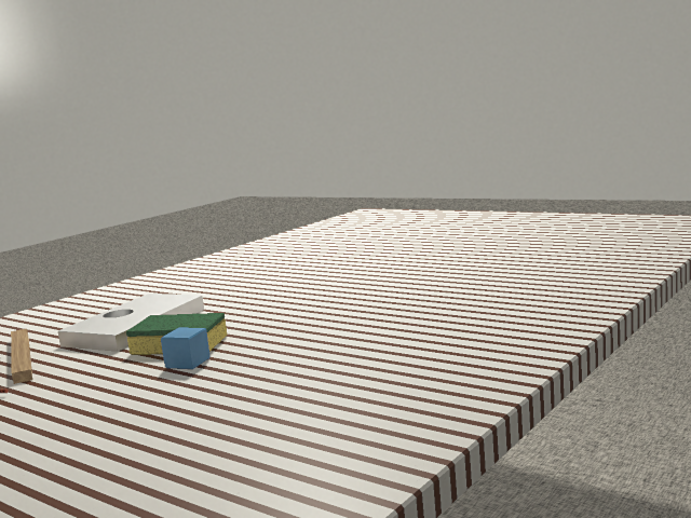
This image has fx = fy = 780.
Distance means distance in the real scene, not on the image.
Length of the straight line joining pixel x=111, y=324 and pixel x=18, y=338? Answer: 109 mm
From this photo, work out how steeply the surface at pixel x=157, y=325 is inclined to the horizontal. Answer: 1°
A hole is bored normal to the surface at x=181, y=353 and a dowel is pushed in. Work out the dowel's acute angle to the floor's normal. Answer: 90°
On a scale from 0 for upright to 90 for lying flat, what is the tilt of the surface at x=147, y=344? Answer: 0°
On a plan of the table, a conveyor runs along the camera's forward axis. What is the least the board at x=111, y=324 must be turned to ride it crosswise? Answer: 64°
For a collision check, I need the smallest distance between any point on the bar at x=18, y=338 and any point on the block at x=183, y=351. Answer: 134 mm
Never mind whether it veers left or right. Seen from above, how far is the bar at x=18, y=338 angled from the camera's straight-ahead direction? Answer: 22°
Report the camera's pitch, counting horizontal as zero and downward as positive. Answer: 12°
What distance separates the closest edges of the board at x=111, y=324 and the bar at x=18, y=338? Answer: 32 mm
